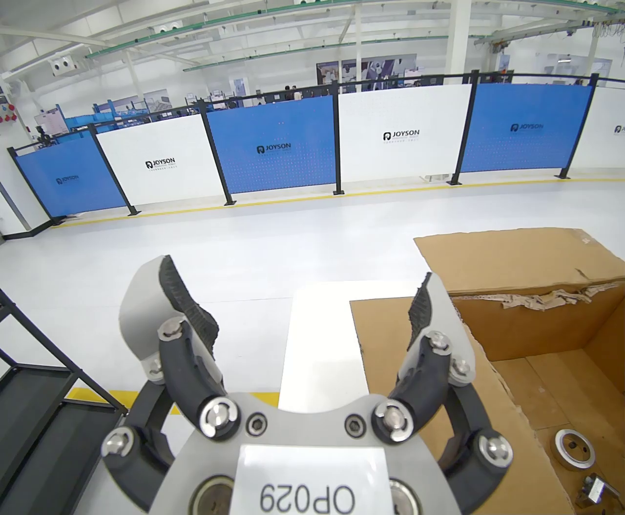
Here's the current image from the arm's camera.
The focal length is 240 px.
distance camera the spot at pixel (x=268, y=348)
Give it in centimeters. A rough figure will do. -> ~123 centimeters
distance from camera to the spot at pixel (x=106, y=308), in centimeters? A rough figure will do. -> ~162 centimeters
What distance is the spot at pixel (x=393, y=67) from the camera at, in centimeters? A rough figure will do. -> ~790 centimeters
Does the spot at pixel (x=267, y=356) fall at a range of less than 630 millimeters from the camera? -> no
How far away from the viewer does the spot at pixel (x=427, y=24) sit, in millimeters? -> ~6954 millimeters
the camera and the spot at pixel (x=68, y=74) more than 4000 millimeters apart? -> yes
